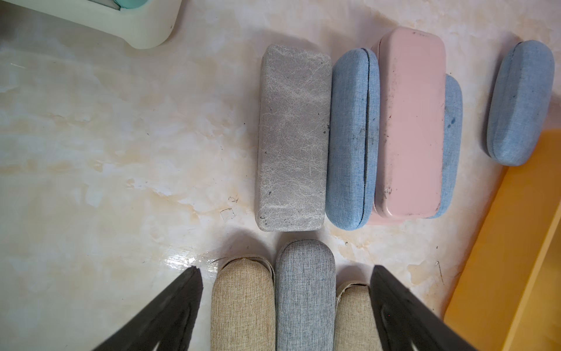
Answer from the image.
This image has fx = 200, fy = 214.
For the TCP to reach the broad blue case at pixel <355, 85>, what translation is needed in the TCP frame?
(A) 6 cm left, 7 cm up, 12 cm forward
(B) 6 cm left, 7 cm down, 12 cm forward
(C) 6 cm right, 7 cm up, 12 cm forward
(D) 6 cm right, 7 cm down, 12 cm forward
(C) 6 cm right, 7 cm up, 12 cm forward

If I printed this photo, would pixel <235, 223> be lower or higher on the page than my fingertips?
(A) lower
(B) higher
(B) higher

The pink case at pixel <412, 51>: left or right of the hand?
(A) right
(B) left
(A) right

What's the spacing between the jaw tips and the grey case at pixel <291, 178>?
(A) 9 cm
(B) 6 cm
(A) 9 cm

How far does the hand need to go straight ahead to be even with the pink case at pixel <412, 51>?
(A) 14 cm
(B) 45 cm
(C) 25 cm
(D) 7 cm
(A) 14 cm

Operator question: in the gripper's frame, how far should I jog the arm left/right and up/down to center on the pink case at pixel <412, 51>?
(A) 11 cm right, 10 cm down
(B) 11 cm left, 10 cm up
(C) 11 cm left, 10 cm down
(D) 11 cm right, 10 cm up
(D) 11 cm right, 10 cm up

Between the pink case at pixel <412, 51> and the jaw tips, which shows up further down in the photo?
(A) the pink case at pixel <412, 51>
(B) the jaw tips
(B) the jaw tips

